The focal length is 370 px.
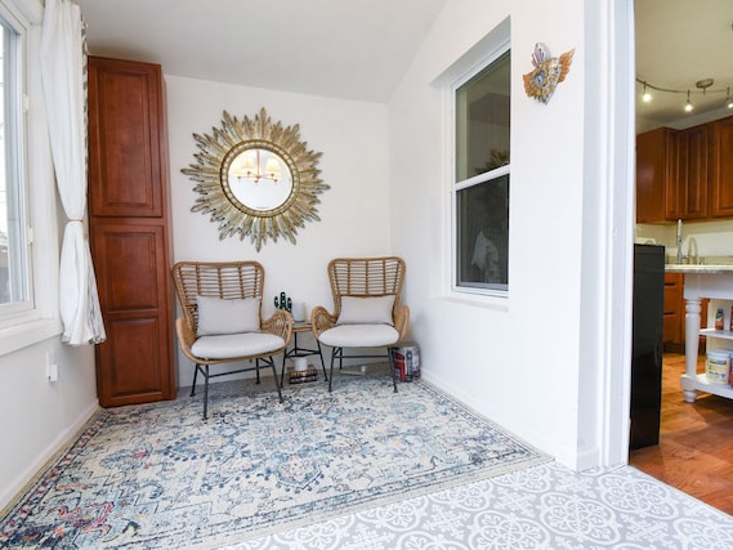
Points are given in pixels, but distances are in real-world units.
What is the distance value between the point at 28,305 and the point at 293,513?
169 cm

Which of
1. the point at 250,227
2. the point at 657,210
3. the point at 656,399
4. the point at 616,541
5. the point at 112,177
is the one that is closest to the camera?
the point at 616,541

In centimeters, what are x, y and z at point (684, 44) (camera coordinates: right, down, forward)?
(230, -167, 266)

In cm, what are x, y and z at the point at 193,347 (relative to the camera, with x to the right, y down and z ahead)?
(-110, 46, 232)

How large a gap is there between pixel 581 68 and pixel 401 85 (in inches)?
75.5

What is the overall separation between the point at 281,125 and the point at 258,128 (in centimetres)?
20

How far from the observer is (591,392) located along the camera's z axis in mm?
1643

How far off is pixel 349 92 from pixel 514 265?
2.26 metres

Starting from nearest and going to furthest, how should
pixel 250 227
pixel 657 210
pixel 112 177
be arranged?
pixel 112 177
pixel 250 227
pixel 657 210

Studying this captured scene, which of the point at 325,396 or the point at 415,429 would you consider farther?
the point at 325,396

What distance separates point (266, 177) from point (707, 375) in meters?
3.52

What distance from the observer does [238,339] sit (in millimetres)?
2469

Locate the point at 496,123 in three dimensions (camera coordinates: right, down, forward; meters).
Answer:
(0.84, -0.98, 2.37)

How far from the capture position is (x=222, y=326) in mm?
2625

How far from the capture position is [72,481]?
1610mm

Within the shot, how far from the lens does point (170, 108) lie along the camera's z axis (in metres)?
2.88

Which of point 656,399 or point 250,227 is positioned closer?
point 656,399

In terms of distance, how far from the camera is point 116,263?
245 cm

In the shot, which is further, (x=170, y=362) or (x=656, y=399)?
(x=170, y=362)

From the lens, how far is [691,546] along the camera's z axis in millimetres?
1186

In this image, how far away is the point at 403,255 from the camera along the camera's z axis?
10.8ft

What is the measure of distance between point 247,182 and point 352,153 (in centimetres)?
99

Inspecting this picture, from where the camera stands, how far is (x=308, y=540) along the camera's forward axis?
1.25 m
